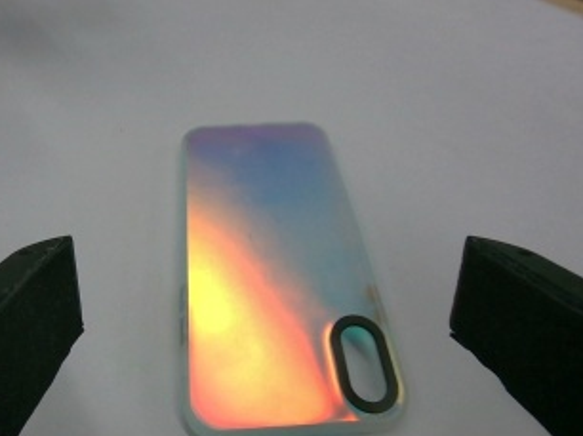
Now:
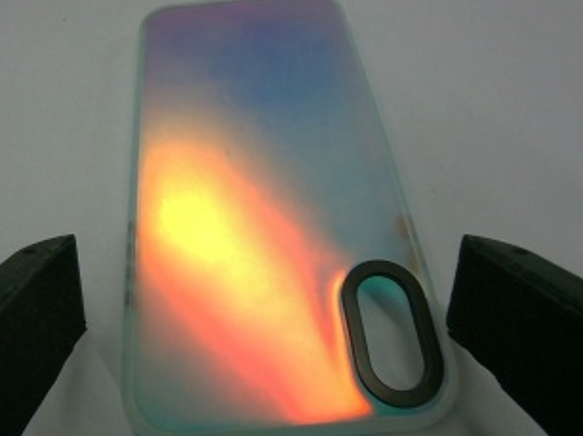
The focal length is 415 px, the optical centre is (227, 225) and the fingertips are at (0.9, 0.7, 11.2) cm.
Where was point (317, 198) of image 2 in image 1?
[311, 271]
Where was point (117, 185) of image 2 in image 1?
[167, 258]
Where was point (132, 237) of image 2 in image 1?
[184, 296]
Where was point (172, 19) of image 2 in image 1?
[207, 136]
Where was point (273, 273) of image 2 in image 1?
[284, 322]
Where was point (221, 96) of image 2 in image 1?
[242, 195]
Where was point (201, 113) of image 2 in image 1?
[229, 207]
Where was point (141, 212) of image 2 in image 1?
[190, 278]
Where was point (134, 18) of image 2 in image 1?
[177, 133]
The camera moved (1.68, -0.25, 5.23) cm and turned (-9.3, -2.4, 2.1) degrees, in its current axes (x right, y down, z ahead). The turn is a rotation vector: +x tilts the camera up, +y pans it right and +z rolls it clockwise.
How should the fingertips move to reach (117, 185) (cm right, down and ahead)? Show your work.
Match in image 1: (167, 258)
Lens distortion: small
Corrected for the turn = (167, 258) rotated by (9.3, 2.4, -2.1) degrees = (185, 192)
Parallax in x = 185 − 117 = 68 px
Pixels from centre = 185 − 227 = -42 px
Depth = (focal length × move right − pixels from centre × move ahead) ÷ parallax = (415 × 1.68 − (-42) × 5.23) ÷ 68 = (697.2 − (-219.66)) ÷ 68 = 916.86 ÷ 68 = 13.5 cm
Right of the camera = (x − centre x) × depth ÷ focal length = (117 − 227) × 13.5 ÷ 415 = -3.6 cm
Down from the camera = (y − centre y) × depth ÷ focal length = (185 − 225) × 13.5 ÷ 415 = -1.3 cm
From the fingertips = (right, down, depth) − fingertips = (-3.6, -1.3, 13.5) − (0.9, 0.7, 11.2) = (-4.5, -2.0, 2.3) cm
Between the fingers? no
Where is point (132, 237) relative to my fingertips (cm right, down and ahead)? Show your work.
Match in image 1: (184, 296)
Lens distortion: small
Corrected for the turn = (184, 296) rotated by (9.3, 2.4, -2.1) degrees = (203, 229)
Parallax in x = 203 − 132 = 71 px
Pixels from centre = 203 − 227 = -24 px
Depth = (focal length × move right − pixels from centre × move ahead) ÷ parallax = (415 × 1.68 − (-24) × 5.23) ÷ 71 = (697.2 − (-125.52)) ÷ 71 = 822.72 ÷ 71 = 11.6 cm
Right of the camera = (x − centre x) × depth ÷ focal length = (132 − 227) × 11.6 ÷ 415 = -2.7 cm
Down from the camera = (y − centre y) × depth ÷ focal length = (237 − 225) × 11.6 ÷ 415 = 0.3 cm
From the fingertips = (right, down, depth) − fingertips = (-2.7, 0.3, 11.6) − (0.9, 0.7, 11.2) = (-3.6, -0.4, 0.4) cm
Between the fingers? maybe
